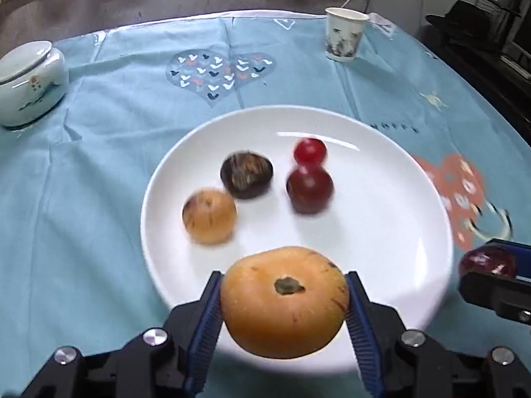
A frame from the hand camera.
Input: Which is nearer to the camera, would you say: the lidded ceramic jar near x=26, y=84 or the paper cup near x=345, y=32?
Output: the lidded ceramic jar
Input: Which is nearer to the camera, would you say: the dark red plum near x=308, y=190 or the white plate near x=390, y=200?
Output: the dark red plum
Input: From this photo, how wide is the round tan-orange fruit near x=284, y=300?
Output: around 4.4 cm
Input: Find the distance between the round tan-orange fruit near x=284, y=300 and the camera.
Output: around 9.8 cm
